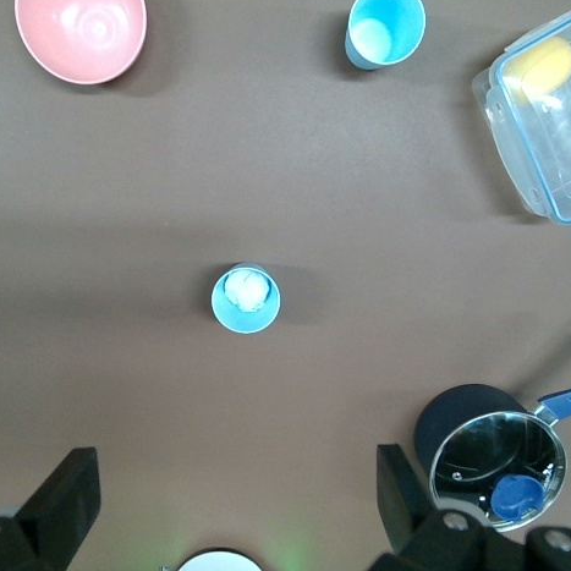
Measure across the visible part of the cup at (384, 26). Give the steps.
Physical span ≈ 8.3 cm
Edges: (347, 26), (424, 26)
Span in pixels = 424 - 347 = 77 px
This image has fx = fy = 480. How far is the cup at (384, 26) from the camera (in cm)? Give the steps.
Distance from the camera = focal length * physical span / span in pixels = 480 * 8.3 / 77 = 51.7 cm
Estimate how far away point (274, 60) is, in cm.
54.7
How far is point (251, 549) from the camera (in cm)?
71.0
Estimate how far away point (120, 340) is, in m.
0.628
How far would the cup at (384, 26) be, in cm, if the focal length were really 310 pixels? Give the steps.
Distance from the camera = focal length * physical span / span in pixels = 310 * 8.3 / 77 = 33.4 cm
